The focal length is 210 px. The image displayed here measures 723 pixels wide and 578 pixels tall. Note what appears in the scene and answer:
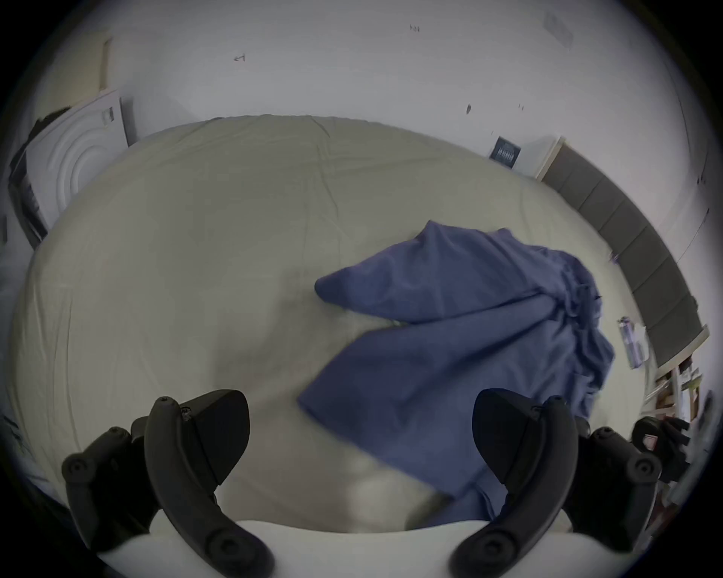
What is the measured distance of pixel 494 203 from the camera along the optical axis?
296 millimetres

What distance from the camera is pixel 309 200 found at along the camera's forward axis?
0.693ft

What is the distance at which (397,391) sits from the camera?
0.407ft

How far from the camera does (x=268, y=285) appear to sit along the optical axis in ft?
0.49

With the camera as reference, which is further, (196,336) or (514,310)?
(514,310)

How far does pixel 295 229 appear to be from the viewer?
0.18 m

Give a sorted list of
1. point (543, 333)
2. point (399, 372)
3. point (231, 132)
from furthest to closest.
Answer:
point (231, 132)
point (543, 333)
point (399, 372)

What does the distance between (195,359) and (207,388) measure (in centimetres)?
2.2

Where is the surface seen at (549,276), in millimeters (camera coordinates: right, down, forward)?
(255, -18, 216)

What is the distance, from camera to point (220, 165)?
0.24m

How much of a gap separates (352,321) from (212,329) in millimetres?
101

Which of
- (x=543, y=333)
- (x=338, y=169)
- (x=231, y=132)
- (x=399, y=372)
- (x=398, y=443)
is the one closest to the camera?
(x=398, y=443)

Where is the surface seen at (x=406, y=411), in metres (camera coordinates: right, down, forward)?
(0.028, 0.076, 0.119)

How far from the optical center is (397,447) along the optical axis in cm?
10.5

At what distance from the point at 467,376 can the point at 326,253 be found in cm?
14.7

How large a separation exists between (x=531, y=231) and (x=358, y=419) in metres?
0.38

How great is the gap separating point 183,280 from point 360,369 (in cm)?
16.0

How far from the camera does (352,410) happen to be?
0.375 feet

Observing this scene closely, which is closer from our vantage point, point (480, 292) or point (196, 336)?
point (196, 336)

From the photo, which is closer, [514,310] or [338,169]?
[514,310]

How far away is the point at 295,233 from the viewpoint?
18.2 centimetres

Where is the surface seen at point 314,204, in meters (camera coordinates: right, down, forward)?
(-0.050, -0.089, 0.209)

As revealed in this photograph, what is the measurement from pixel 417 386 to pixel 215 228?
8.77 inches
